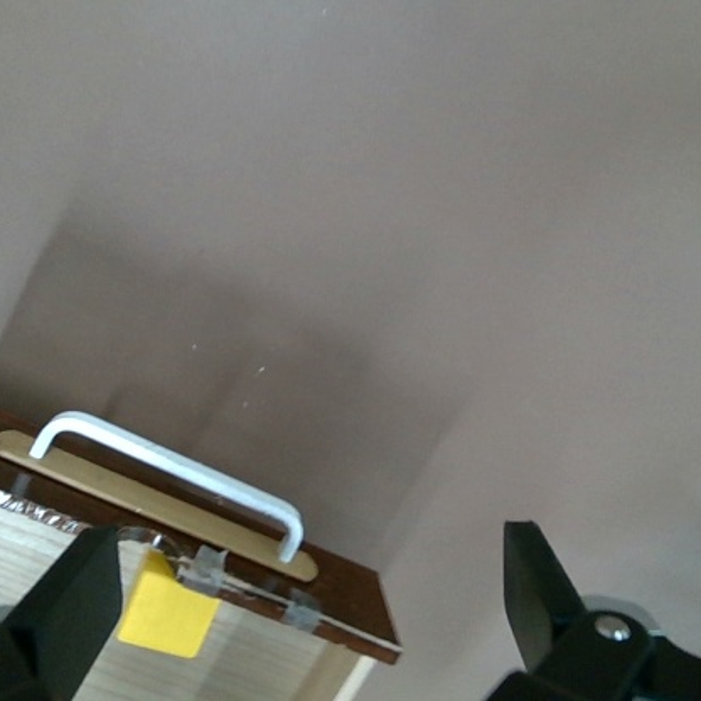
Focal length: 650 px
1. how to center the jaws on the yellow block? left or right, up or down, how much
Tell me briefly.
9.5 cm left and 14.5 cm down, roughly.
2. whats the distance to the white handle from the gripper fingers
Tell me briefly.
24.3 cm from the fingertips.
3. how far till the fingertips are even with the yellow block
Tell me briefly.
About 19.2 cm, forward only.
